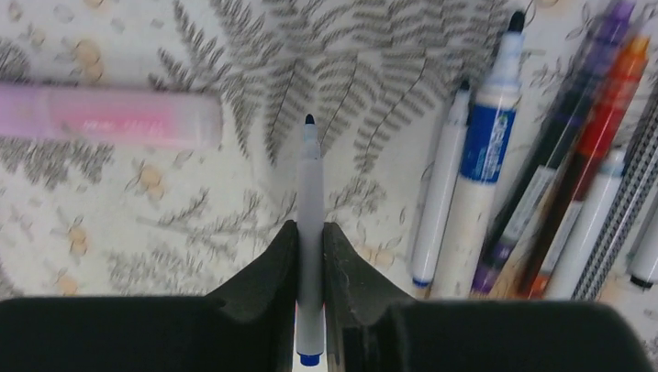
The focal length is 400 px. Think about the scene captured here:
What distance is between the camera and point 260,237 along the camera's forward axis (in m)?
0.186

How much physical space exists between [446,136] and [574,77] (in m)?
0.047

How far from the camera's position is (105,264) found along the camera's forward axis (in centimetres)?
20.7

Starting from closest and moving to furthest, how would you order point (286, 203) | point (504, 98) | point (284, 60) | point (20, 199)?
point (504, 98) < point (284, 60) < point (286, 203) < point (20, 199)

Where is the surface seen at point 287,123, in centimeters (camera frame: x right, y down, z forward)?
(-1.7, -2.6, 16.4)

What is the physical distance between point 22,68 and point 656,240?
0.898 ft

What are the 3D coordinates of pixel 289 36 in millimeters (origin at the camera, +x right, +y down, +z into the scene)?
(-15, -58, 152)

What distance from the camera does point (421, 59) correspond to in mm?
148

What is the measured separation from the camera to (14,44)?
171 mm

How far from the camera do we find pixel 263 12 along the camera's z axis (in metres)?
0.150

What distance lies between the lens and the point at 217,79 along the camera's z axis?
0.533ft

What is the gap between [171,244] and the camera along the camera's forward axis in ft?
0.642

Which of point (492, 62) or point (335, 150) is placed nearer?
point (492, 62)

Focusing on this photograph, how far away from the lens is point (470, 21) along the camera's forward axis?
0.141m

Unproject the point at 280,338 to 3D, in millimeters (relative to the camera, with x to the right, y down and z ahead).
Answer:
(-10, 30, 78)

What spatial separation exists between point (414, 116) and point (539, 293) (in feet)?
0.292

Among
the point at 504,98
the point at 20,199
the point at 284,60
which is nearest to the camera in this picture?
the point at 504,98

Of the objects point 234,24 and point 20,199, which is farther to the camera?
point 20,199

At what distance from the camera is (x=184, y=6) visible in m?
0.154

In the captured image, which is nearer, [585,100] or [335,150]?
[585,100]

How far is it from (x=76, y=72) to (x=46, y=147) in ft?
0.144

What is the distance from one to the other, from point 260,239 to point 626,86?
0.152 metres
